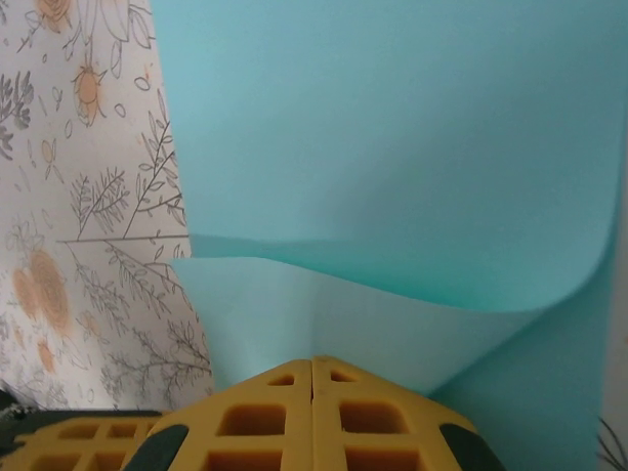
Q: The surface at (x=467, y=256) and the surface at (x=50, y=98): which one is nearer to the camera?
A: the surface at (x=467, y=256)
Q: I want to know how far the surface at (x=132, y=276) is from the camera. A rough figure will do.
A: 0.15 m
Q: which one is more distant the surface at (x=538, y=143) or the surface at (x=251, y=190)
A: the surface at (x=251, y=190)
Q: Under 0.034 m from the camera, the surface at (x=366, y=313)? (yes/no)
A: no
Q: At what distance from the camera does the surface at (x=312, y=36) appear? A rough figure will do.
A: 0.08 m
